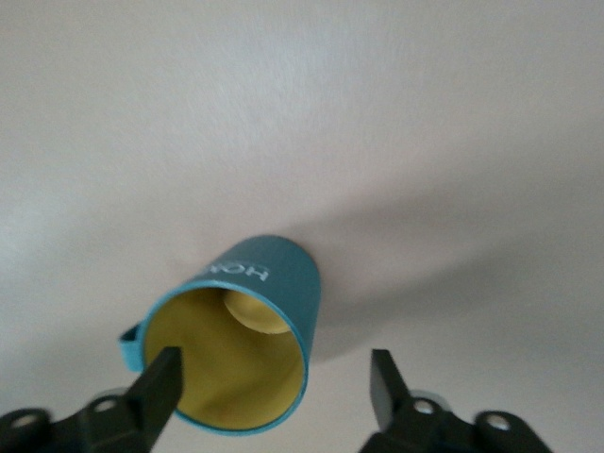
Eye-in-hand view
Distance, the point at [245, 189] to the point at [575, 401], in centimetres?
roughly 26.8 cm
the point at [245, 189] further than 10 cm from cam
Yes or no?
yes
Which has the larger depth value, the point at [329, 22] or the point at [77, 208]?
the point at [77, 208]
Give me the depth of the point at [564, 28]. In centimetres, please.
roughly 20.1 cm
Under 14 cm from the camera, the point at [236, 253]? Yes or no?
no
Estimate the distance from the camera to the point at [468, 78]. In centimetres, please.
roughly 21.3 cm
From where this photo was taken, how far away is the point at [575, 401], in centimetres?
roughly 24.8 cm
